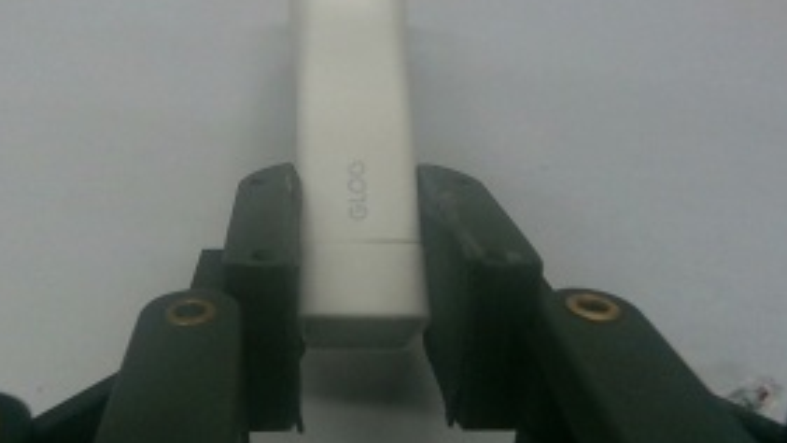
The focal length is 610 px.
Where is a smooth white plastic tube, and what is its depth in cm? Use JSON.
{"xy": [365, 312], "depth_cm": 8.1}
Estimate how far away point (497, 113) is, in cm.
13.4
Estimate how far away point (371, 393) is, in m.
0.107
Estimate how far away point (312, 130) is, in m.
0.091
